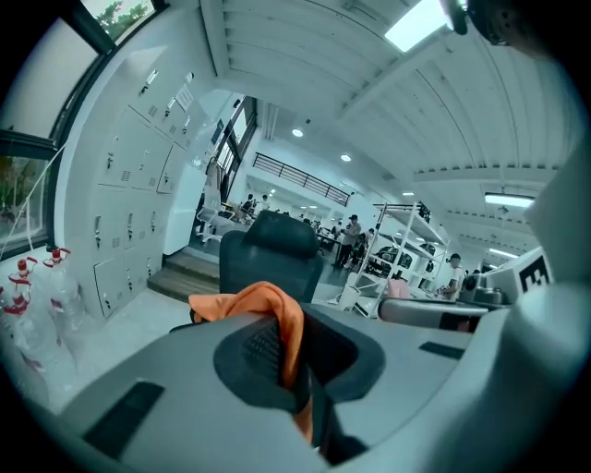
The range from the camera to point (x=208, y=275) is 1.42 m.
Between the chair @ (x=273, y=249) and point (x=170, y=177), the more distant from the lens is point (x=170, y=177).
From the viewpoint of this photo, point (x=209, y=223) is 1.92 m away.
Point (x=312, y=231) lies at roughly 0.68 m from the camera.
